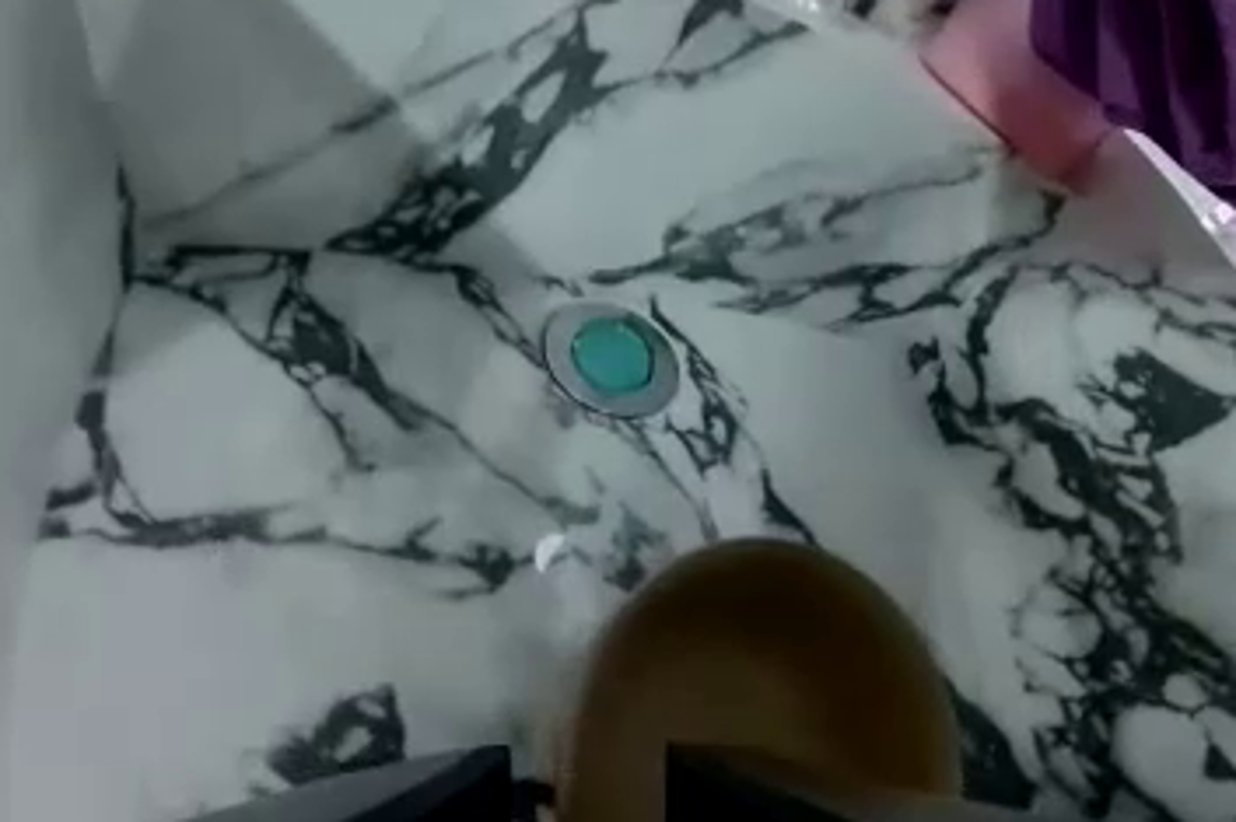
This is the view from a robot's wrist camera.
Operator: the drain how wide
Use inches. No need to be exact. Number only.
Robot: 2
